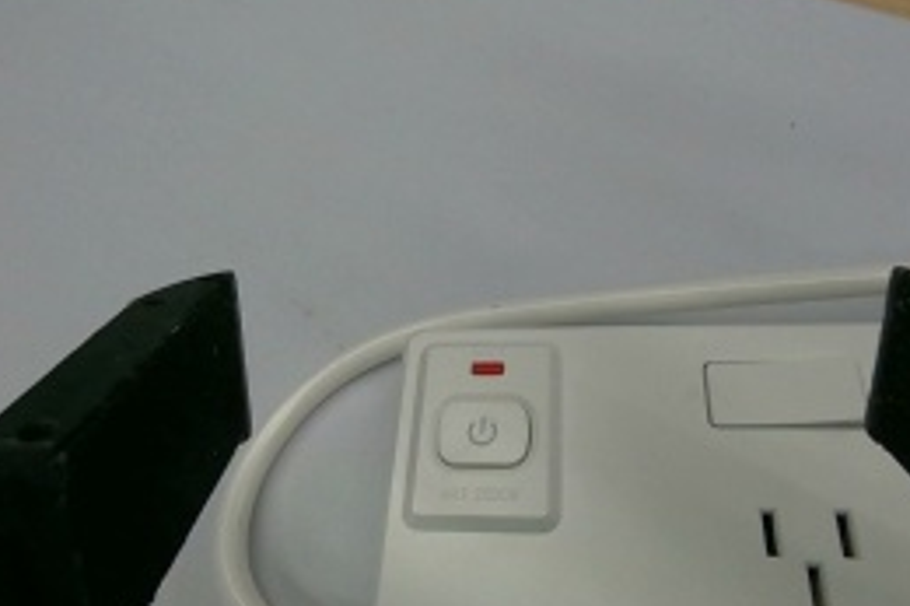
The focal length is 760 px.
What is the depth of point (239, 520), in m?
0.166
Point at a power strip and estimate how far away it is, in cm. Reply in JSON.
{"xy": [656, 520], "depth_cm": 13.5}
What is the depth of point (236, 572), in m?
0.156
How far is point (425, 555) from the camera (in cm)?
13.7
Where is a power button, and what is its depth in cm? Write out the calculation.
Pixel: (484, 422)
Edge pixels: (439, 432), (530, 432)
Size in pixels = 530 - 439 = 91 px
Physical size ≈ 1.8 cm
Depth = focal length * physical size / size in pixels = 760 * 1.8 / 91 = 15.0 cm
